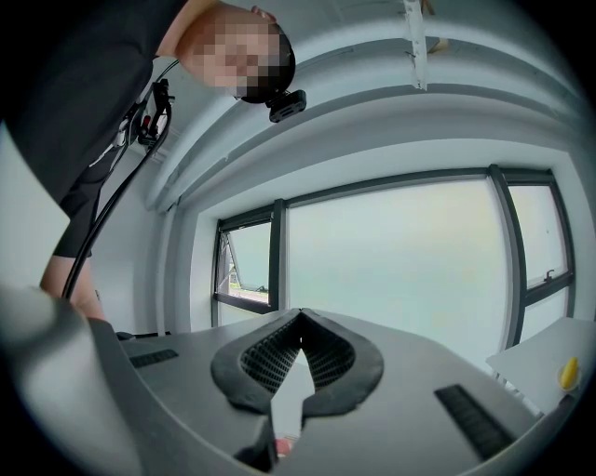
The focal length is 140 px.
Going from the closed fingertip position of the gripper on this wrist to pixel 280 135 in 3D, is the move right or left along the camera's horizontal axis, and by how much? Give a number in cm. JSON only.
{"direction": "left", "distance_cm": 10.7}

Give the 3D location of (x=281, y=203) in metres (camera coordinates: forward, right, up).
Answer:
(1.113, -0.141, 0.276)

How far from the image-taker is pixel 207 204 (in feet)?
4.133

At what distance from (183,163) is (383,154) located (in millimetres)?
1801

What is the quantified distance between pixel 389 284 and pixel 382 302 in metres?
0.119

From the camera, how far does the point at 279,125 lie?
28.54 inches

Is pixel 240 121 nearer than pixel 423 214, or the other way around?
pixel 240 121

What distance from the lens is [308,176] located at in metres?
0.807

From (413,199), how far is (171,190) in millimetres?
2186

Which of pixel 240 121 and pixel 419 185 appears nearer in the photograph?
pixel 240 121

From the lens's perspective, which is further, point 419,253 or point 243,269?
point 243,269

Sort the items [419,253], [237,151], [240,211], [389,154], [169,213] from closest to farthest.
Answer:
1. [389,154]
2. [419,253]
3. [237,151]
4. [240,211]
5. [169,213]

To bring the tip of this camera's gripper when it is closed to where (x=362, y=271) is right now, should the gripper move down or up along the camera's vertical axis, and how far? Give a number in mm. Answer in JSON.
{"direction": "down", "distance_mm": 161}

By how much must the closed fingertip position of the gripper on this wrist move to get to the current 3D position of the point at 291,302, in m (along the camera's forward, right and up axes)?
(0.896, -0.047, -0.441)

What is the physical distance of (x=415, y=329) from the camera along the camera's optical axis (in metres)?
0.581

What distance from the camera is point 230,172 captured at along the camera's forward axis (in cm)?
108.8

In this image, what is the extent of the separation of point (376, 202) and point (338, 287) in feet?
2.010

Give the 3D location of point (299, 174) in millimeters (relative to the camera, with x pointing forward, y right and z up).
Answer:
(792, 2, 374)

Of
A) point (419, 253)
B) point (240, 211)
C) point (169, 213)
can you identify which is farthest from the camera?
point (169, 213)

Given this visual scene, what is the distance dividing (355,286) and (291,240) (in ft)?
1.878

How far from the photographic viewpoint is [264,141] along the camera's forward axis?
2.654 feet

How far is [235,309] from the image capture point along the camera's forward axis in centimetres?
128.4

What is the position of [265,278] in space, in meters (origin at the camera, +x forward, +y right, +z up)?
(1.392, -0.341, -0.424)

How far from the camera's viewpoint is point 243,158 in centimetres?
94.5

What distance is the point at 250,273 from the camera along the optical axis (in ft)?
4.980

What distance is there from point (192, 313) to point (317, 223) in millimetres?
1521

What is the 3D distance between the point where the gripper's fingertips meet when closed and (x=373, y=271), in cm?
82.6
